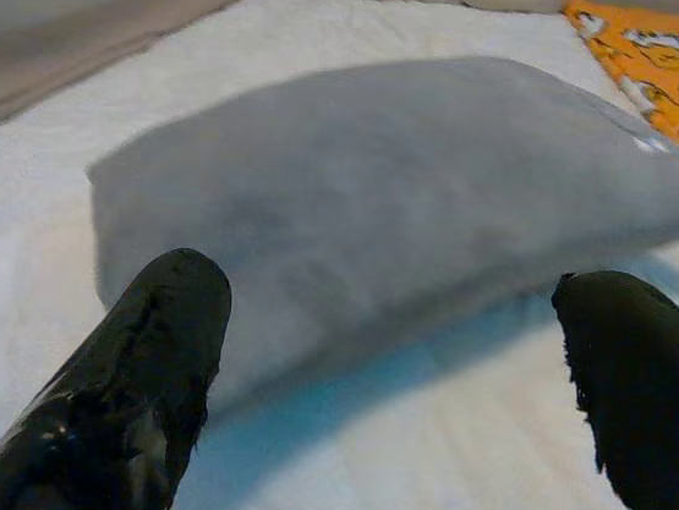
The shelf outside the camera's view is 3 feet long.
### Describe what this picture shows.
Two black gripper fingers are positioned over a grey pillow-like object lying on a white fabric surface, with an orange patterned item in the top right corner.

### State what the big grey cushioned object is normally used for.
Resting the head on

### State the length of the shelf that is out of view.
3 feet

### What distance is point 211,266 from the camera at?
That's 0.098 m.

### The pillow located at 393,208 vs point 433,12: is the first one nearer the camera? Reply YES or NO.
YES

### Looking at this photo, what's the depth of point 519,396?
Roughly 0.316 m.

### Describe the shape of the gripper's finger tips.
Rounded

